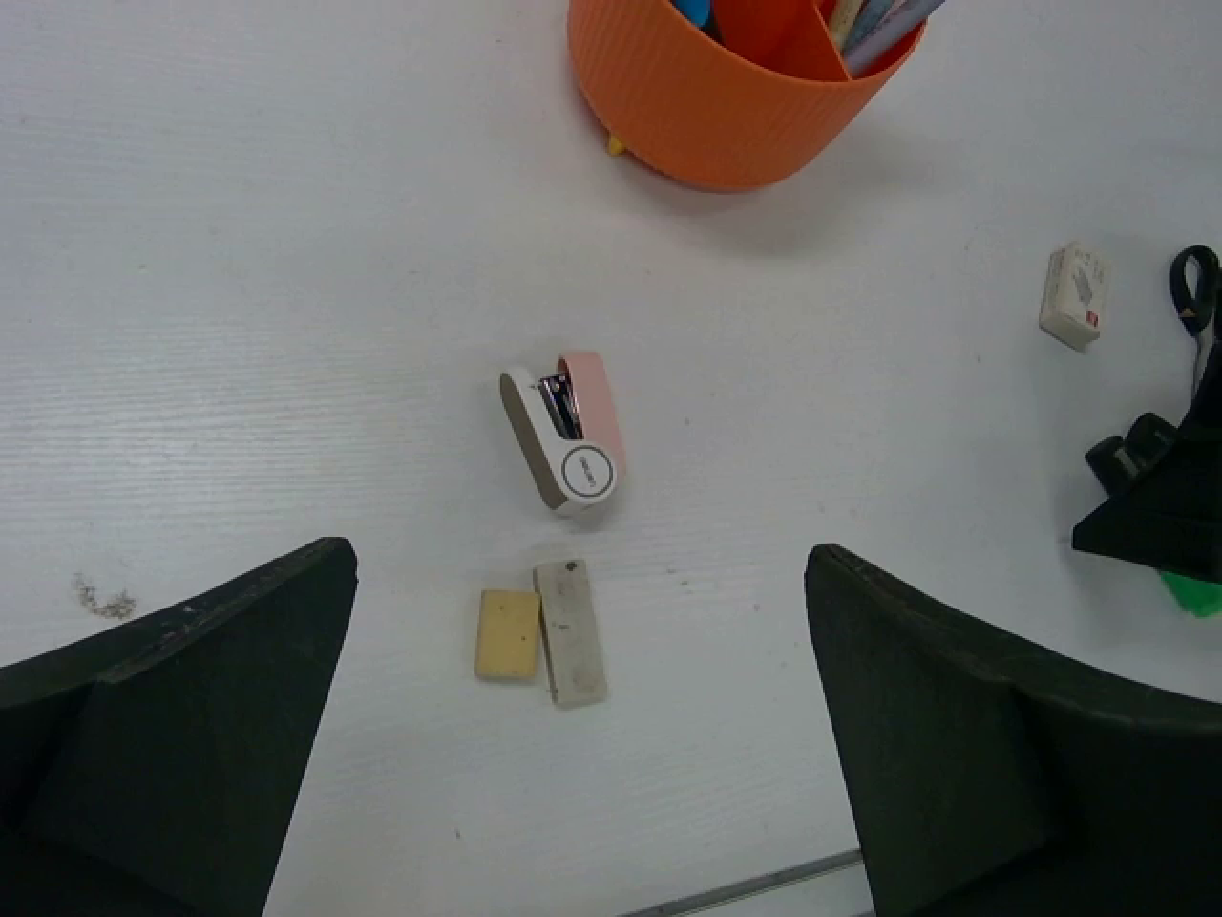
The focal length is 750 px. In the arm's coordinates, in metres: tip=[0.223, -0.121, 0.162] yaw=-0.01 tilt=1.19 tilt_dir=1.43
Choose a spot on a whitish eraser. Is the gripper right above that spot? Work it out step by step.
Whitish eraser: at (571, 631)
Going straight down, the gripper lands at: (466, 617)
Offset right in the picture ~ 0.040 m
Offset up in the picture ~ -0.005 m
Picture right, in the arm's axes = (cos(yaw), sin(yaw)) = (cos(-0.01), sin(-0.01)) = (1.000, -0.010)
Picture up, in the arm's axes = (-sin(yaw), cos(yaw)) = (0.010, 1.000)
Move = offset right * picture right + offset up * picture up = 0.040 * (1.000, -0.010) + (-0.005) * (0.010, 1.000) = (0.040, -0.005) m
Goal = tip + move = (0.223, -0.121) + (0.040, -0.005) = (0.263, -0.126) m
Distance to move = sqrt(0.040**2 + (-0.005)**2) = 0.040 m
Lined up (within 0.02 m)? 0.040 >= 0.02, so no
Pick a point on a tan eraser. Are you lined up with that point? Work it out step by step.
Tan eraser: at (506, 633)
Going straight down, the gripper lands at: (466, 617)
Offset right in the picture ~ 0.014 m
Offset up in the picture ~ -0.006 m
Picture right, in the arm's axes = (cos(yaw), sin(yaw)) = (cos(-0.01), sin(-0.01)) = (1.000, -0.010)
Picture up, in the arm's axes = (-sin(yaw), cos(yaw)) = (0.010, 1.000)
Move = offset right * picture right + offset up * picture up = 0.014 * (1.000, -0.010) + (-0.006) * (0.010, 1.000) = (0.014, -0.006) m
Goal = tip + move = (0.223, -0.121) + (0.014, -0.006) = (0.237, -0.127) m
Distance to move = sqrt(0.014**2 + (-0.006)**2) = 0.015 m
Lined up (within 0.02 m)? 0.015 < 0.02, so yes
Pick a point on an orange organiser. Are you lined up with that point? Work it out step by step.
Orange organiser: at (736, 86)
Going straight down, the gripper lands at: (466, 617)
Offset right in the picture ~ 0.081 m
Offset up in the picture ~ 0.200 m
Picture right, in the arm's axes = (cos(yaw), sin(yaw)) = (cos(-0.01), sin(-0.01)) = (1.000, -0.010)
Picture up, in the arm's axes = (-sin(yaw), cos(yaw)) = (0.010, 1.000)
Move = offset right * picture right + offset up * picture up = 0.081 * (1.000, -0.010) + 0.200 * (0.010, 1.000) = (0.083, 0.199) m
Goal = tip + move = (0.223, -0.121) + (0.083, 0.199) = (0.306, 0.078) m
Distance to move = sqrt(0.083**2 + 0.199**2) = 0.216 m
Lined up (within 0.02 m)? 0.216 >= 0.02, so no
